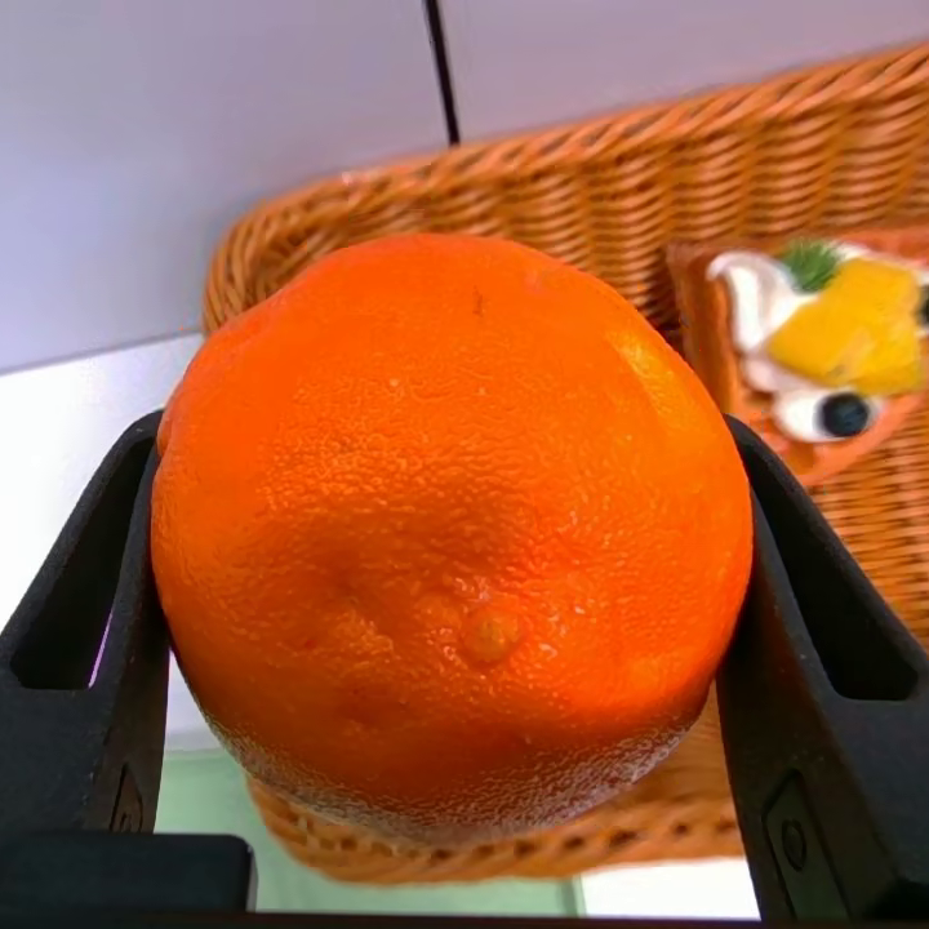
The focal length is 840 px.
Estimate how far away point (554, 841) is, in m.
0.201
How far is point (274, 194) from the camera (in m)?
0.263
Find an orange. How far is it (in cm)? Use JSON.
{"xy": [454, 488], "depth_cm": 7.6}
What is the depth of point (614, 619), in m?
0.078
